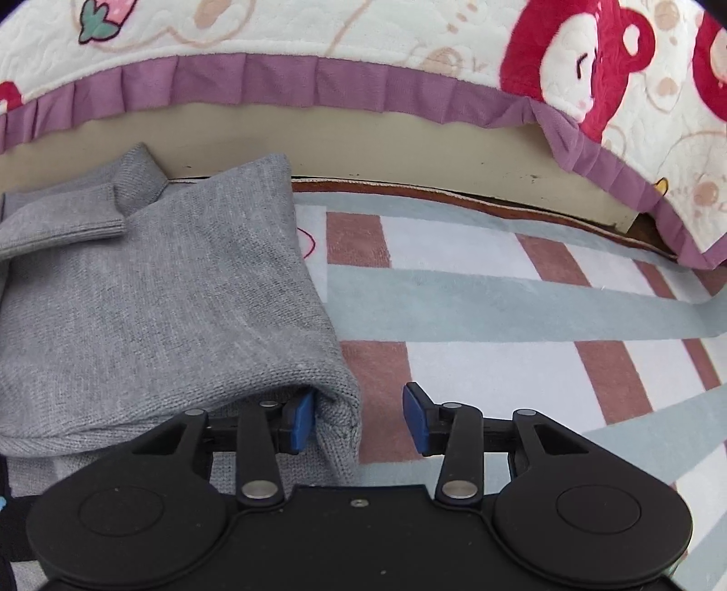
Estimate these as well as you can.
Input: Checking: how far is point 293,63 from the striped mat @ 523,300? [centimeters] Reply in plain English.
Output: About 24.9 centimetres apart.
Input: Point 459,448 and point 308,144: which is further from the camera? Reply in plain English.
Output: Point 308,144 is farther.
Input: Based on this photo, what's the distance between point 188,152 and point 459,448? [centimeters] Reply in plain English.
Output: They're about 30.3 centimetres apart.
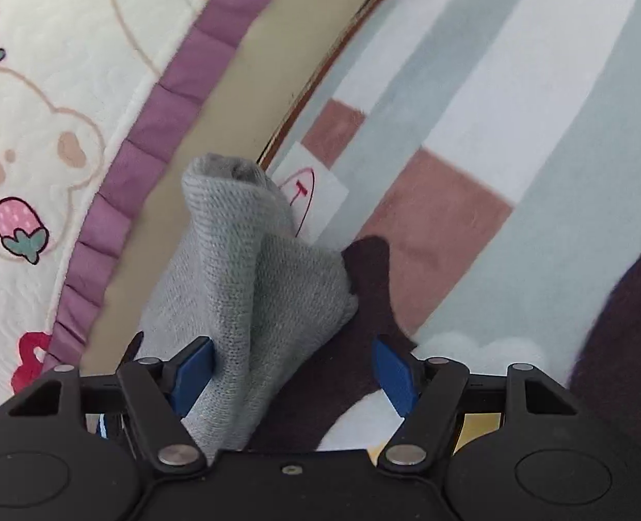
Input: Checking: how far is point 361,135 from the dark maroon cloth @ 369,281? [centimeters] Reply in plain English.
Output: About 9.9 centimetres apart.
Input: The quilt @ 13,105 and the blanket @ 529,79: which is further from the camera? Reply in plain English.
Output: The quilt is farther.
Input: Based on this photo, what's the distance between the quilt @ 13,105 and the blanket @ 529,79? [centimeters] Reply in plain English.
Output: They're about 36.4 centimetres apart.
